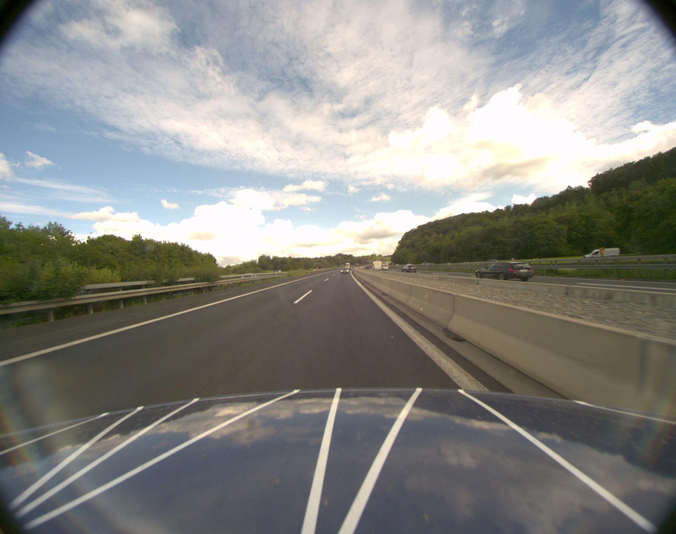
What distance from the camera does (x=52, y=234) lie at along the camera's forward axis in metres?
35.5

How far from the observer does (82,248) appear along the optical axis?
35.8 m

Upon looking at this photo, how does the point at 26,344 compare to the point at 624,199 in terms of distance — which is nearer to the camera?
the point at 26,344

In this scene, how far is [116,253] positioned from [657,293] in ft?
218

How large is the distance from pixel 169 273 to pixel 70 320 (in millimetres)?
5854

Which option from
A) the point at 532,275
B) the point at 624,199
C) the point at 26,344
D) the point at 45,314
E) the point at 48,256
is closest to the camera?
the point at 26,344

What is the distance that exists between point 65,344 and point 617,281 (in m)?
26.9

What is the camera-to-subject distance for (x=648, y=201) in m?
38.9

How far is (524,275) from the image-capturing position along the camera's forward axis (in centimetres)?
1546

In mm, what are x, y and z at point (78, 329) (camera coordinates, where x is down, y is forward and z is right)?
(1838, 7237, -7941)

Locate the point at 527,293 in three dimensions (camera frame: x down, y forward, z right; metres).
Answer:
(0.64, 6.48, 5.13)

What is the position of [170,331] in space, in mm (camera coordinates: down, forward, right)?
(1747, 6745, -4803)

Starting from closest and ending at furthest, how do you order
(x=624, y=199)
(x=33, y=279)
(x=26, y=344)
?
(x=26, y=344), (x=33, y=279), (x=624, y=199)

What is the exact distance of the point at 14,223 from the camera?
1480 inches

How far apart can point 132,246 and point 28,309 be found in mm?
58601

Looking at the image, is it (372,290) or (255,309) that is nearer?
(255,309)

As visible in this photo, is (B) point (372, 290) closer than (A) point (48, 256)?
Yes

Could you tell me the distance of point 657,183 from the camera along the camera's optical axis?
40.3 metres

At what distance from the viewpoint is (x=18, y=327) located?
791 cm

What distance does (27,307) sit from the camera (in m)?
7.66

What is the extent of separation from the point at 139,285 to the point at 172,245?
59.6m

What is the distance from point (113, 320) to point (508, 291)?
43.7ft

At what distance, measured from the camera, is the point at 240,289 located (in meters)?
20.3
